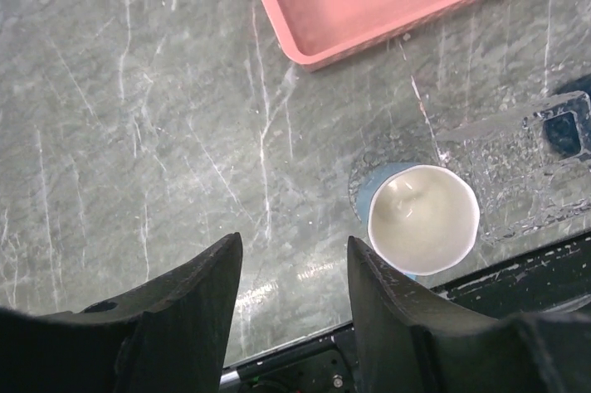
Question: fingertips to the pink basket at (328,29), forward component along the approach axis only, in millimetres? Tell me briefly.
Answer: Something like 269 mm.

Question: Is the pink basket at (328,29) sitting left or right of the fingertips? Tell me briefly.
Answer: Easy: right.

